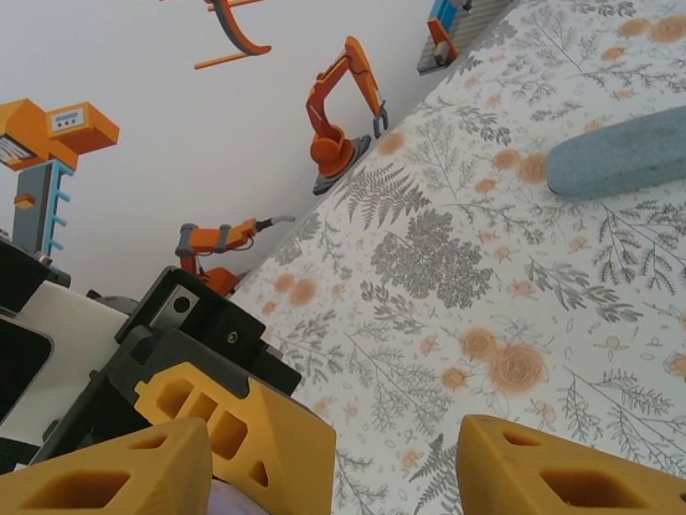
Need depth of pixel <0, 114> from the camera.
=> Around 20.6 inches.
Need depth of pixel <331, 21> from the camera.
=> Around 25.9 inches.
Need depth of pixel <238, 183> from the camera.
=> Around 27.7 inches.
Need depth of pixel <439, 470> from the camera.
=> Around 16.2 inches.
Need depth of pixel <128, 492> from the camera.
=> Around 2.5 inches.
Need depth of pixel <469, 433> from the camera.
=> Around 3.5 inches.
